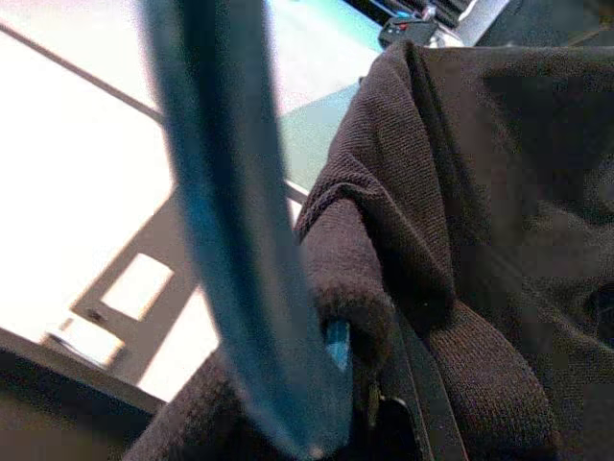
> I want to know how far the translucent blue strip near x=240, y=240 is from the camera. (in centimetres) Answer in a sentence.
Measured from the camera, the translucent blue strip near x=240, y=240 is 5 centimetres away.
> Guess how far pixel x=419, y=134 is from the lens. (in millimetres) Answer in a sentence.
The camera is separated from pixel x=419, y=134 by 110 millimetres.
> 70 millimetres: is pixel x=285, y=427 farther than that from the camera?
No
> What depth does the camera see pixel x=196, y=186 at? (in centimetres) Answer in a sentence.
From where the picture was taken, pixel x=196, y=186 is about 4 centimetres away.
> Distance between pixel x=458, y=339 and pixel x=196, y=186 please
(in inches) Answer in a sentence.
Taking depth into account, pixel x=458, y=339 and pixel x=196, y=186 are 3 inches apart.
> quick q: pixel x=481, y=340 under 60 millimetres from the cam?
No
